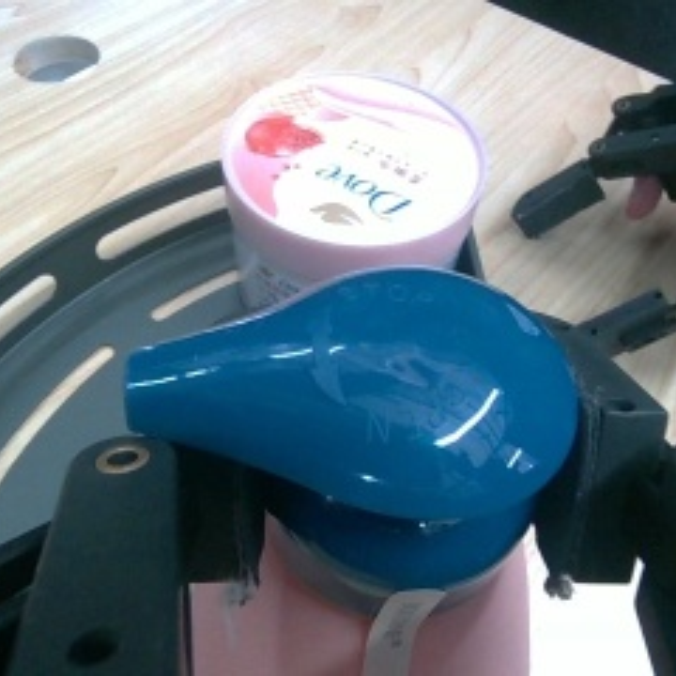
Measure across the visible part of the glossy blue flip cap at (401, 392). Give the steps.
Actual size ≈ 5.5 cm
Edge pixels: (128, 392), (576, 392)
Apparent size = 576 - 128 = 448 px
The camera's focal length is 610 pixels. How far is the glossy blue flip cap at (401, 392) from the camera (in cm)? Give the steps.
Depth = focal length * actual size / apparent size = 610 * 5.5 / 448 = 7.5 cm
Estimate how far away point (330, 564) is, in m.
0.07
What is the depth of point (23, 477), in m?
0.22
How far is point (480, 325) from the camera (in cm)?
7.6
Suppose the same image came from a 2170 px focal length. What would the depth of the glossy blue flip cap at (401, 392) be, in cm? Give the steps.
Depth = focal length * actual size / apparent size = 2170 * 5.5 / 448 = 26.6 cm
